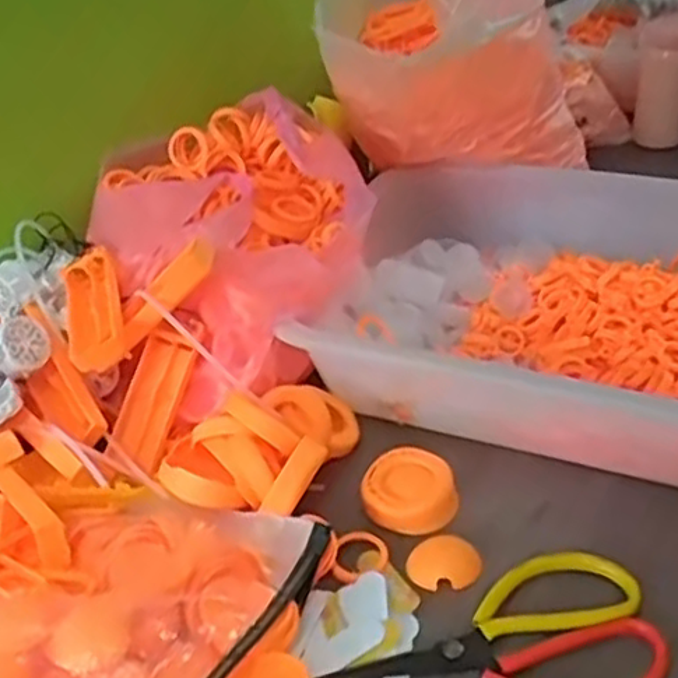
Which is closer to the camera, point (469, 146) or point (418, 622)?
point (418, 622)

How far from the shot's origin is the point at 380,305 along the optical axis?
629 millimetres

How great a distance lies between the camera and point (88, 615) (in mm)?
407

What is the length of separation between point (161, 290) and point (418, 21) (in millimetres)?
380

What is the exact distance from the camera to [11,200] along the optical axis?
99.5cm

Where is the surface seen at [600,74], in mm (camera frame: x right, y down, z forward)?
(310, -314, 958)

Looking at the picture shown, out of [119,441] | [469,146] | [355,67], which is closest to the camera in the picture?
[119,441]

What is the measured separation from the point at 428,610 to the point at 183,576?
135mm

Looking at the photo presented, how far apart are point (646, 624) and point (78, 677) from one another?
28.0 centimetres

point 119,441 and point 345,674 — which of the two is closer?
point 345,674

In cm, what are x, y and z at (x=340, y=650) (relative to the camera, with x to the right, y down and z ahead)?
(0.1, 16.4, 44.1)

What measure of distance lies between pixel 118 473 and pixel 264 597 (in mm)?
140

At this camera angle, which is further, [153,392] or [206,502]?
[153,392]

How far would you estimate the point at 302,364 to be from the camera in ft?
1.945

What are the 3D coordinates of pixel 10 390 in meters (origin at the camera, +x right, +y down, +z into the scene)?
(-0.201, 0.031, 0.512)

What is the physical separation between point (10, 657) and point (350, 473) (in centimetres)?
23.4

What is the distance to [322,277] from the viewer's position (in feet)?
1.841

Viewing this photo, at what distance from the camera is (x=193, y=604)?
41.9 centimetres

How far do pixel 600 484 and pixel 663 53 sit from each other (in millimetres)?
566

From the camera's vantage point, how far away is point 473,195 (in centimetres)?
74.9

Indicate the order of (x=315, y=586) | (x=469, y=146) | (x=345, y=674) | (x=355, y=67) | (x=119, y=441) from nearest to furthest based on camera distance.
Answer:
(x=345, y=674) → (x=315, y=586) → (x=119, y=441) → (x=355, y=67) → (x=469, y=146)

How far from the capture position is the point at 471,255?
2.154 feet

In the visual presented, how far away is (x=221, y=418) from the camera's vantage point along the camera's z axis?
0.498 metres
